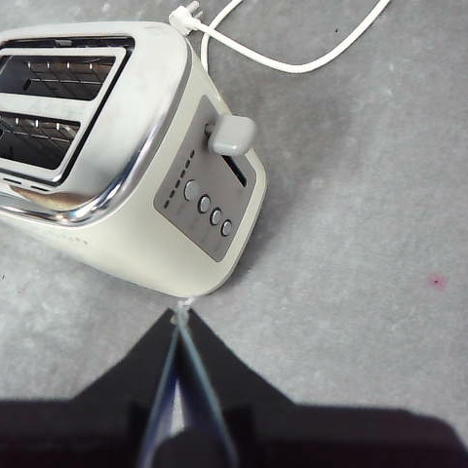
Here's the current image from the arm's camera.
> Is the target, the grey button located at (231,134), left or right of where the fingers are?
Right.
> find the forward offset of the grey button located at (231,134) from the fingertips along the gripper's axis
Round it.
18 centimetres.
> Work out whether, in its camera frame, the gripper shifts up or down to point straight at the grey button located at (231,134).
Up.
